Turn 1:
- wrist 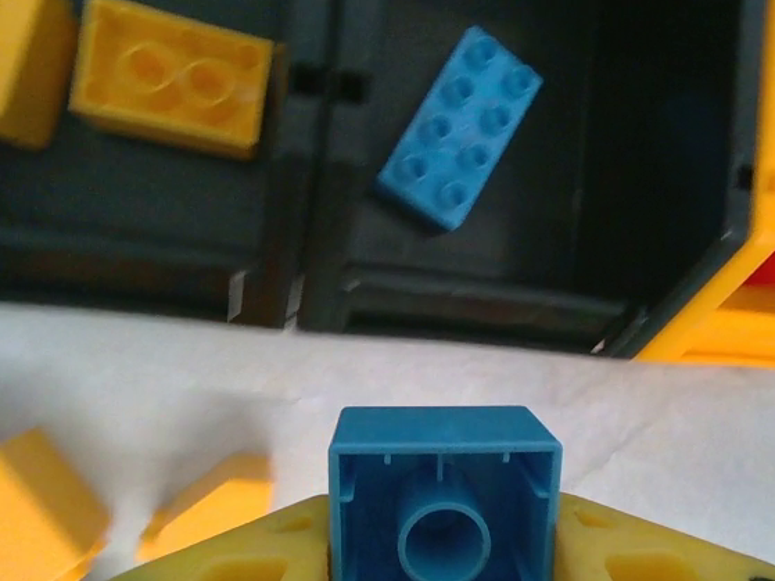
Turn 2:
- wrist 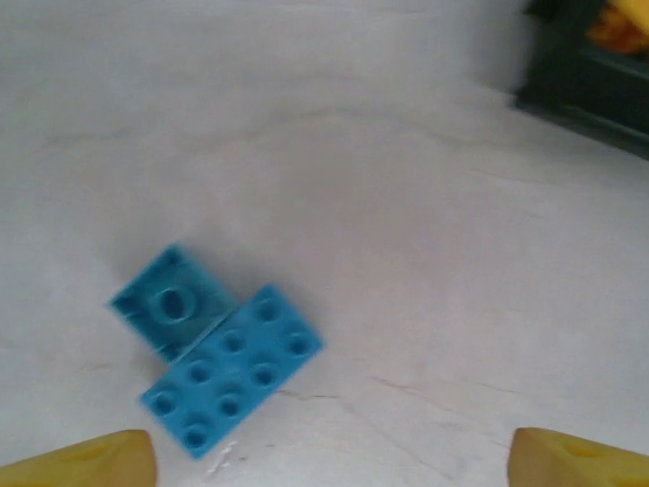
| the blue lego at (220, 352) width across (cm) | 3.1 |
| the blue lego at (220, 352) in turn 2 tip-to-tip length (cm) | 6.2 |
